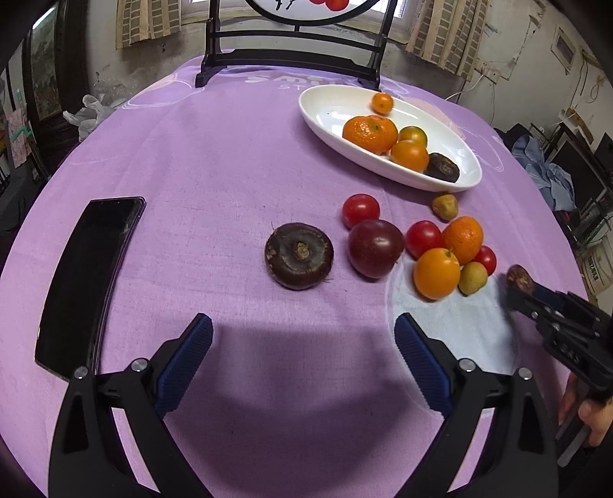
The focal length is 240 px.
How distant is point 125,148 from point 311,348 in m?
0.291

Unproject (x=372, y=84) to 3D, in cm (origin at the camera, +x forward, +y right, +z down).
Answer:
(36.7, 14.0, -33.5)

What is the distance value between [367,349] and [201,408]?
0.342 ft

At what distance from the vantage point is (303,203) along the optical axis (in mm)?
189

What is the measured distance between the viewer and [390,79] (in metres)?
0.463

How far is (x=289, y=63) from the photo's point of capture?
367 mm

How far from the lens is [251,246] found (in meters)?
0.161

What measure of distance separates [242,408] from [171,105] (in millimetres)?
383

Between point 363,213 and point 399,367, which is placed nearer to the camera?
point 399,367

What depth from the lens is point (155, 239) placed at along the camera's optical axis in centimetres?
15.1

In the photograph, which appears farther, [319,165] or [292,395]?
[319,165]

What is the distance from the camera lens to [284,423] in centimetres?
10.3

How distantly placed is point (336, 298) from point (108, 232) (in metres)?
0.183

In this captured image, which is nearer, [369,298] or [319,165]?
[369,298]

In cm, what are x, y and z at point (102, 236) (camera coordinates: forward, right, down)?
(13.8, -16.0, -1.2)

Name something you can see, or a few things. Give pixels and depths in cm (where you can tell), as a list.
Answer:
- dark wooden screen stand (292, 53): 35.4 cm
- black phone (88, 275)
- dark plum (376, 248): 14.1 cm

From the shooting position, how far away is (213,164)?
0.201m

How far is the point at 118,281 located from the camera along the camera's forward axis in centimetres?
12.9
